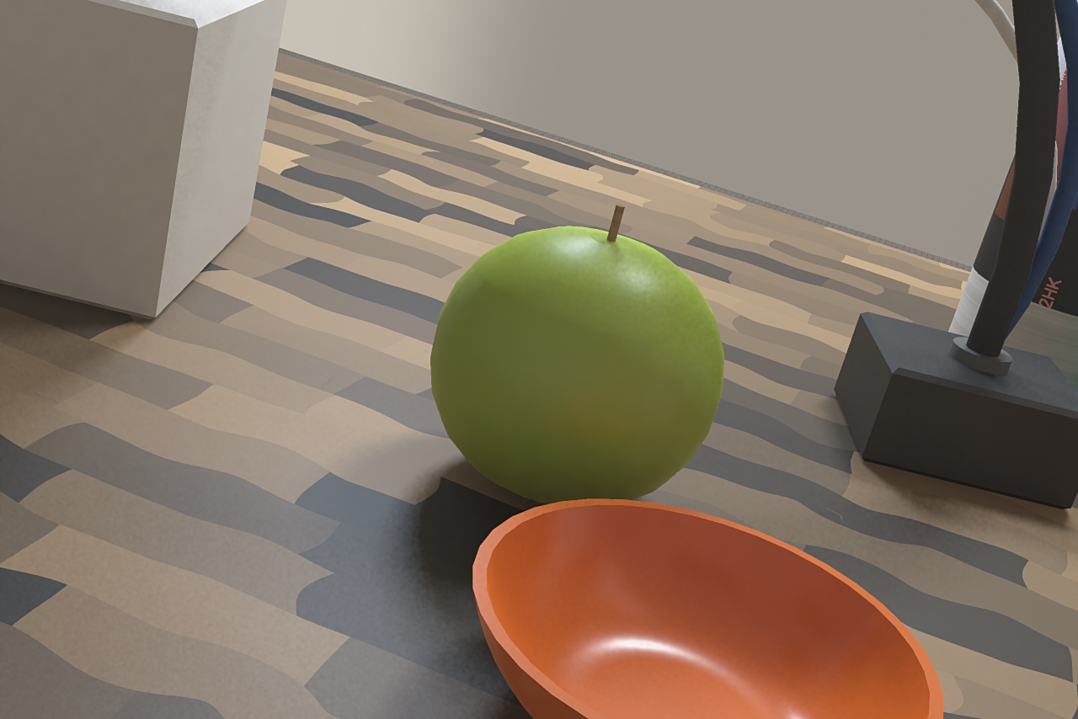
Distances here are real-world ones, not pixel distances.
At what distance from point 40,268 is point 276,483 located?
13.3 centimetres

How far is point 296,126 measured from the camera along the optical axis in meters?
0.727

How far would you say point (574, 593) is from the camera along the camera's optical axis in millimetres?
322

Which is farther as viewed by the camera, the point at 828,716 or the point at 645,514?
the point at 645,514

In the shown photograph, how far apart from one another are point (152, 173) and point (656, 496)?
186mm

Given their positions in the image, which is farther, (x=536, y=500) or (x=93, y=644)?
(x=536, y=500)

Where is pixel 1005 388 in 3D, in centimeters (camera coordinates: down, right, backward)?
(1.0, 16.3, -47.2)

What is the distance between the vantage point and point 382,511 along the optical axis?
1.183 feet

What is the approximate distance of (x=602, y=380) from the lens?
345 millimetres

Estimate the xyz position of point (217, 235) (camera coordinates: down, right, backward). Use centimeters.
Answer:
(-4.6, -11.9, -50.0)

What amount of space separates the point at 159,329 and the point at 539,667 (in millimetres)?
200

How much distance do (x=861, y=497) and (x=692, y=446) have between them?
0.343 ft

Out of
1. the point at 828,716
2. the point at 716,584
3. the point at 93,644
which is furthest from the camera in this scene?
the point at 716,584

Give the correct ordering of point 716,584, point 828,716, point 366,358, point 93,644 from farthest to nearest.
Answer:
point 366,358, point 716,584, point 828,716, point 93,644

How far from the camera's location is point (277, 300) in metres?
0.485

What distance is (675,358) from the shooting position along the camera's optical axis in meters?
0.353

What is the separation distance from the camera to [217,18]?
16.76 inches

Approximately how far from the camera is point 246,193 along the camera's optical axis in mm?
533

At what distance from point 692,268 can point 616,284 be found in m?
0.308

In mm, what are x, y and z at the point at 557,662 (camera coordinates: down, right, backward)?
(69, 4, -305)

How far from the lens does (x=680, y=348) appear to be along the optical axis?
35.4cm

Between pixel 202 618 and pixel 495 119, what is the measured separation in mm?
5050

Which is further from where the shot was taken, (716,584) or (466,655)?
(716,584)
